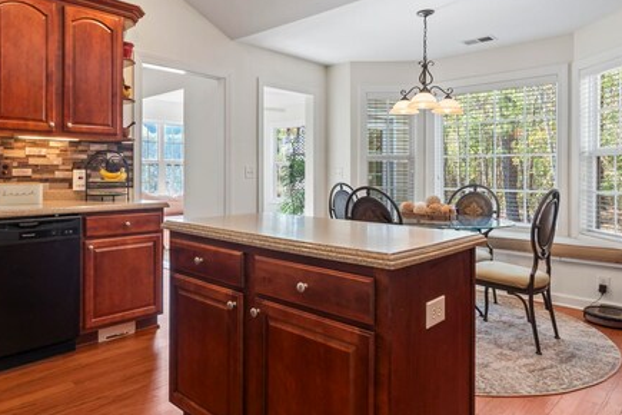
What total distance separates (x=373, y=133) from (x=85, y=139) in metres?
3.47

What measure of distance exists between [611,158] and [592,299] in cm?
123

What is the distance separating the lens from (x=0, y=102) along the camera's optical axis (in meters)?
2.63

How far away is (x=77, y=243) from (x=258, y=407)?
1.76 m

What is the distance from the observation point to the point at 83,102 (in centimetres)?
302

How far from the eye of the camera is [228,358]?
1.82 m

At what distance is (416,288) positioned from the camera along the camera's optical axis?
4.75 ft

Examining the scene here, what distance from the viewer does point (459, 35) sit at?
4.47 meters

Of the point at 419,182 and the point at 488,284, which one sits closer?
the point at 488,284

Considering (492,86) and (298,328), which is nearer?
(298,328)

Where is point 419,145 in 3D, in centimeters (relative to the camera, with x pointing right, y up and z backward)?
(126, 75, -550)

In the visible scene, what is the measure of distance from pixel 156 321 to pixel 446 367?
2.48 metres

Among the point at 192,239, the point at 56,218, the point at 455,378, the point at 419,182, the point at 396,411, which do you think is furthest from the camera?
the point at 419,182

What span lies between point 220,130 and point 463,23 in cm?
245

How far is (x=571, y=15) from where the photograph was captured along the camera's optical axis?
158 inches

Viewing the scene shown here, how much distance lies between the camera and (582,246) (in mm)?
4228

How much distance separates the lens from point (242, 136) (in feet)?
15.0

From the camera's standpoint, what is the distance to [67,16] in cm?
288

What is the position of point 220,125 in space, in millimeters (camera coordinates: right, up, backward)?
(-912, 828, -4405)

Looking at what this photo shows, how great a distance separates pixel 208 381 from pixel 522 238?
149 inches

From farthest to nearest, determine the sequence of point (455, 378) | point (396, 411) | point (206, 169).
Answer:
1. point (206, 169)
2. point (455, 378)
3. point (396, 411)

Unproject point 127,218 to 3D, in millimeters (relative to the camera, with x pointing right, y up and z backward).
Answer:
(-1291, -74, -3052)

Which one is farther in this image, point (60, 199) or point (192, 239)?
point (60, 199)
